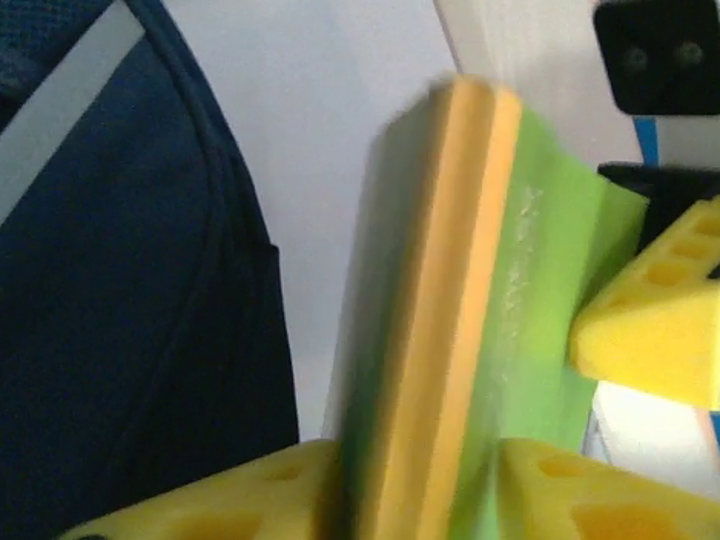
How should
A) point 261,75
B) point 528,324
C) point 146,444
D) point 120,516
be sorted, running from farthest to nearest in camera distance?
point 261,75 > point 146,444 > point 528,324 > point 120,516

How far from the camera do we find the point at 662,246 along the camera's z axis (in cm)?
15.6

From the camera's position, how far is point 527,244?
3.75 inches

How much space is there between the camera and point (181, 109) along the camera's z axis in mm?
163

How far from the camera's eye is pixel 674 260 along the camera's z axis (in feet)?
0.49

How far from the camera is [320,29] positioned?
13.58 inches

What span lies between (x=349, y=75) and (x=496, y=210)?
315 mm

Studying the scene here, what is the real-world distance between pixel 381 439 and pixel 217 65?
0.23 m

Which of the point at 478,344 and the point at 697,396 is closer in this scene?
the point at 478,344

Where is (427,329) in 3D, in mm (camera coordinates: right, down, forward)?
(8, 7, 70)

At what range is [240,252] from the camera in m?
0.19

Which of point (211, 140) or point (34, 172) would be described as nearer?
point (34, 172)

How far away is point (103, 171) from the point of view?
14.0cm

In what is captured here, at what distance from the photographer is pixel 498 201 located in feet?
0.23

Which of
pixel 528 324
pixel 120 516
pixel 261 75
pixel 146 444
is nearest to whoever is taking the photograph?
pixel 120 516

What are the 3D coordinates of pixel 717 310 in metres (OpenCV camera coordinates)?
(0.083, 0.010, 0.133)

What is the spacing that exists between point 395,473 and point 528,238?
0.04 m

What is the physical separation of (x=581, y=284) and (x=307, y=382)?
167 millimetres

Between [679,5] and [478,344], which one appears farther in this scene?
[679,5]

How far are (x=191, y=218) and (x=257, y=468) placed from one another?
9.5 cm

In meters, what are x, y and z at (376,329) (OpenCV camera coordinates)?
(0.002, 0.008, 0.079)

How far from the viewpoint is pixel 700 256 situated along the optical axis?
146mm

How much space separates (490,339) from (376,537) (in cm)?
2.8
